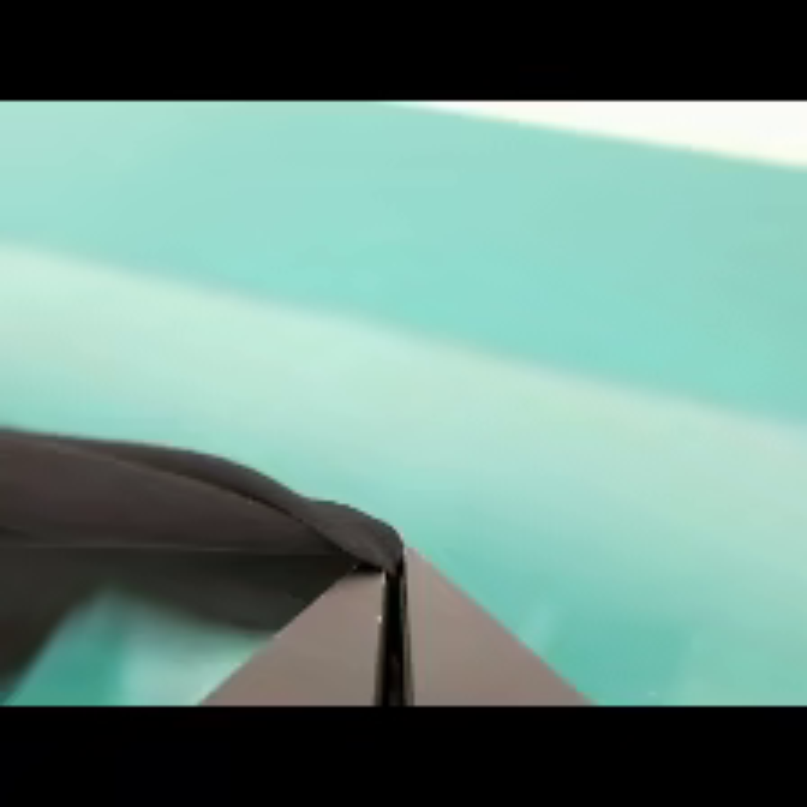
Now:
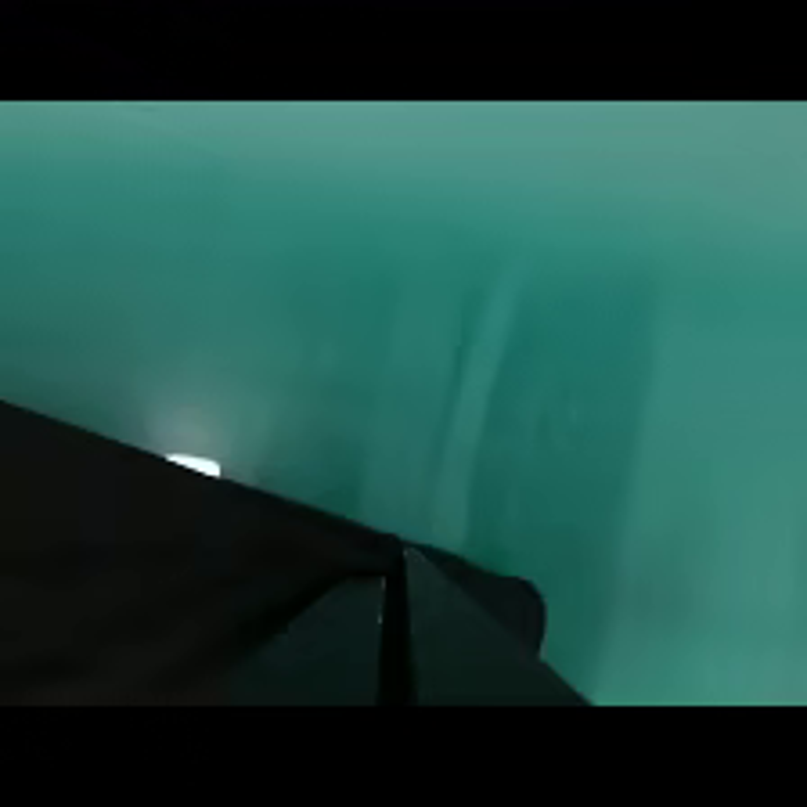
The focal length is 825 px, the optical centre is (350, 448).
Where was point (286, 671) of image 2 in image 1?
on the gripper
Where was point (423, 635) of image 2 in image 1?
on the gripper
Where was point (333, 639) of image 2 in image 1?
on the gripper
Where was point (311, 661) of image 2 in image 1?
on the gripper
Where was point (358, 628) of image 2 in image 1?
on the gripper
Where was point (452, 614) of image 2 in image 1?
on the gripper
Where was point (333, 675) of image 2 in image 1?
on the gripper
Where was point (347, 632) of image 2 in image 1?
on the gripper
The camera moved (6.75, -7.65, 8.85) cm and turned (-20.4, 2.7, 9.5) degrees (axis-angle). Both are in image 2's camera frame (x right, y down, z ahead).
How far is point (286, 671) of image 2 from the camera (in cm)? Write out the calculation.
Match in image 1: it moves with the camera, so can't triangulate
Depth ≈ 11.1 cm
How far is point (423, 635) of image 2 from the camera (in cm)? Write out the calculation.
Match in image 1: it moves with the camera, so can't triangulate
Depth ≈ 12.5 cm
